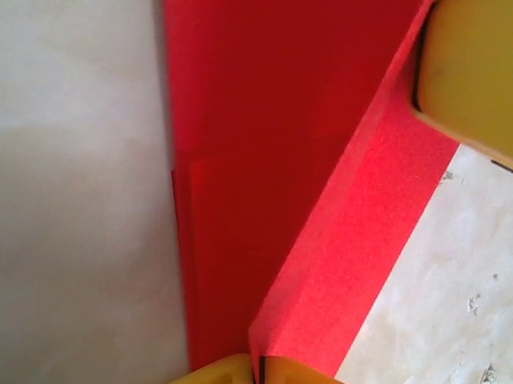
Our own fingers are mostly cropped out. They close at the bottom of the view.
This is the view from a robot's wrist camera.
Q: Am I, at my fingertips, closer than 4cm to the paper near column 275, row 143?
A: no
